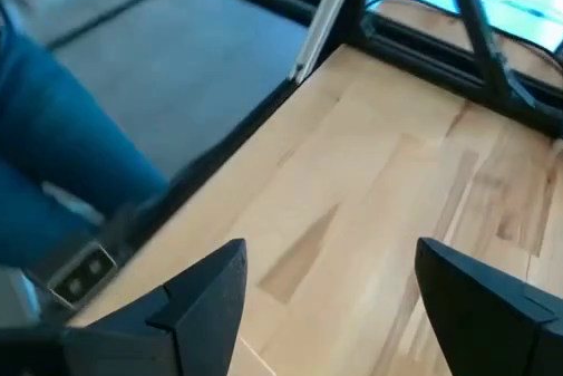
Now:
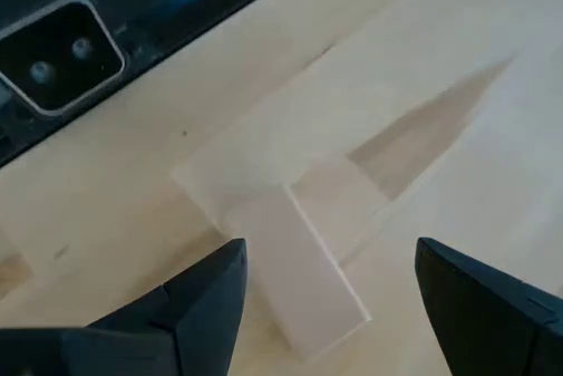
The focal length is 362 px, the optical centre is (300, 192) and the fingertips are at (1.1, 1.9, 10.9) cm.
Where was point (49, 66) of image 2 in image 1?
[78, 282]
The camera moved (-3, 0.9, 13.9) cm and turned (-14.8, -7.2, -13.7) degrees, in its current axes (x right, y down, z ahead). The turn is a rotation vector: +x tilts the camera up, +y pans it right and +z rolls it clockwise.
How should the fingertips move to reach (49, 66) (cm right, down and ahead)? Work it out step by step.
Match in image 1: (78, 282)
Lens distortion: small
Corrected for the turn = (78, 282) rotated by (14.8, 7.2, 13.7) degrees = (135, 139)
Disparity in x = 135 - 49 = 86 px
Pixels from centre = 135 - 300 = -165 px
Depth = (focal length * move right - pixels from centre * move ahead) / disparity = (362 * (-3) - (-165) * 13.9) / 86 = (-1086 - (-2293.5)) / 86 = 1207.5 / 86 = 14.0 cm
Right of the camera ≈ -9.9 cm
Down from the camera ≈ -4.9 cm
From the fingertips = (right, down, depth) - fingertips = (-9.9, -4.9, 14.0) - (1.1, 1.9, 10.9) = (-11.0, -6.8, 3.1) cm
Would closing now pinch that exact spot? no
